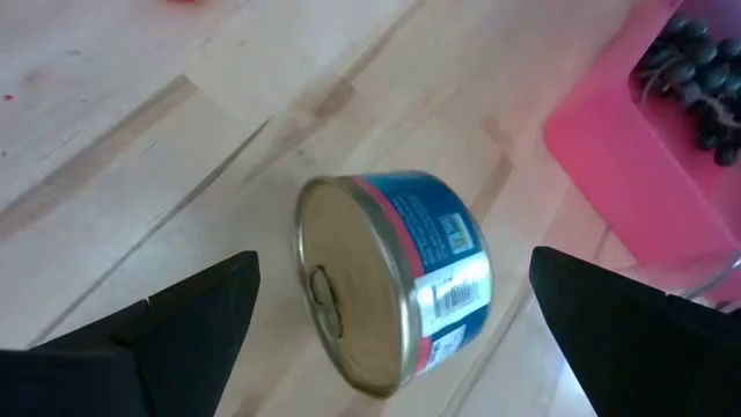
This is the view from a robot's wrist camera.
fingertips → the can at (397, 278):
0.004 m
